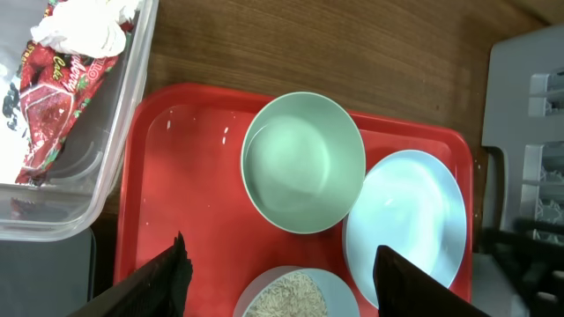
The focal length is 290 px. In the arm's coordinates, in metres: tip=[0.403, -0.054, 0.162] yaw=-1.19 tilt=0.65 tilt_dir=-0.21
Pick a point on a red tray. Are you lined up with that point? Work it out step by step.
Red tray: pixel (185, 197)
Where the gripper would land, going straight down: (206, 209)
Gap right in the image ≈ -0.017 m
Gap up in the image ≈ 0.010 m
Image right, in the arm's axes = (cos(yaw), sin(yaw)) = (cos(-1.19), sin(-1.19)) = (0.372, -0.928)
Image up, in the arm's axes = (-sin(yaw), cos(yaw)) = (0.928, 0.372)
Move = gap right * image right + gap up * image up = -0.017 * (0.372, -0.928) + 0.010 * (0.928, 0.372) = (0.003, 0.019) m
Target = tip + move = (0.403, -0.054) + (0.003, 0.019) = (0.406, -0.035) m
Length of the move = sqrt(0.003^2 + 0.019^2) = 0.019 m
Lined up (within 0.02 m)? 0.019 < 0.02, so yes
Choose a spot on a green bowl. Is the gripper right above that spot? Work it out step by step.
Green bowl: pixel (302, 154)
Where the gripper would land, going straight down: (206, 209)
Gap right in the image ≈ 0.095 m
Gap up in the image ≈ 0.052 m
Image right, in the arm's axes = (cos(yaw), sin(yaw)) = (cos(-1.19), sin(-1.19)) = (0.372, -0.928)
Image up, in the arm's axes = (-sin(yaw), cos(yaw)) = (0.928, 0.372)
Move = gap right * image right + gap up * image up = 0.095 * (0.372, -0.928) + 0.052 * (0.928, 0.372) = (0.084, -0.069) m
Target = tip + move = (0.403, -0.054) + (0.084, -0.069) = (0.487, -0.123) m
Length of the move = sqrt(0.084^2 + (-0.069)^2) = 0.109 m
Lined up (within 0.02 m)? 0.109 >= 0.02, so no
